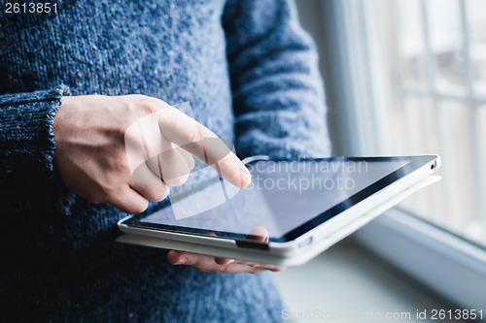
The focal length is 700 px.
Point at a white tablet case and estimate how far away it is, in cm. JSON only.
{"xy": [271, 257], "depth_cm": 51.3}
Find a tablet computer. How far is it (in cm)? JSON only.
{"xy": [281, 208], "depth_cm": 59.4}
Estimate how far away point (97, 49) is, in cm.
63.8
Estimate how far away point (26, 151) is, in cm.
57.7
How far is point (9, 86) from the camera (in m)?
0.643
